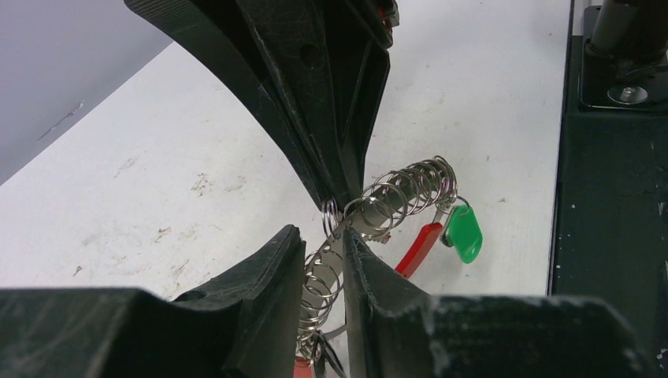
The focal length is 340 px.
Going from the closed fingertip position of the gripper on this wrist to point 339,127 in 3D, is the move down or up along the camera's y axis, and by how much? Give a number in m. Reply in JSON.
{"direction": "up", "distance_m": 0.044}

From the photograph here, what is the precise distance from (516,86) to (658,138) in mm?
135

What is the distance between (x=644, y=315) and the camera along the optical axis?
0.695 feet

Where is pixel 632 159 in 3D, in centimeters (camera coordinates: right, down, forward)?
(25.1, -2.8, 28.2)

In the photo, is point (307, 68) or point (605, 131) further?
point (605, 131)

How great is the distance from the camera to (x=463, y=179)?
311mm

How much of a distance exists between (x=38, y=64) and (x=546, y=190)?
738 mm

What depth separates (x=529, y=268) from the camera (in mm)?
247

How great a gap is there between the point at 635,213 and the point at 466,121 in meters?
0.163

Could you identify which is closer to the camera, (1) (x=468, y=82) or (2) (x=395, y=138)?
(2) (x=395, y=138)

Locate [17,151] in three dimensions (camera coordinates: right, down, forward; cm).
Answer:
(-51.2, -6.8, 54.8)

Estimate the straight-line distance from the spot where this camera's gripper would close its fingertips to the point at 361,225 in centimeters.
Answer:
2.3

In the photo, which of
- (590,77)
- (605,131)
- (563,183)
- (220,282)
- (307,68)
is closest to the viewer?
(220,282)

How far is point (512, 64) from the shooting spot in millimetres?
397

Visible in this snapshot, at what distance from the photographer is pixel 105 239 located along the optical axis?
0.376m

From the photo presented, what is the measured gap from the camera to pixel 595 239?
0.816 ft

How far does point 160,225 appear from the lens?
1.210ft

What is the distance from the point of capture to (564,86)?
0.357 meters

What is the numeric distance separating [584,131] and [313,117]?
30.1cm

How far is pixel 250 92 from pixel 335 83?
0.035 metres

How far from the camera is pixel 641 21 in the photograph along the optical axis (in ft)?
1.035

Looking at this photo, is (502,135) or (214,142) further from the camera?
(214,142)

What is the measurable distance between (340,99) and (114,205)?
0.380 meters

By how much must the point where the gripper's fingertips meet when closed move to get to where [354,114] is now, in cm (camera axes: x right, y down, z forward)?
(1.5, -5.3, 0.6)

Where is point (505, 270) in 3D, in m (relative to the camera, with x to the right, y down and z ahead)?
(0.128, 0.057, 0.250)

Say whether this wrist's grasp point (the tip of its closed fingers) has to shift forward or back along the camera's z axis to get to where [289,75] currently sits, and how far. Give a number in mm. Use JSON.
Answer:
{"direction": "back", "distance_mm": 27}

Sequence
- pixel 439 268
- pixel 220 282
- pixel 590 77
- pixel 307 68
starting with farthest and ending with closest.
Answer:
pixel 590 77 > pixel 439 268 > pixel 307 68 > pixel 220 282
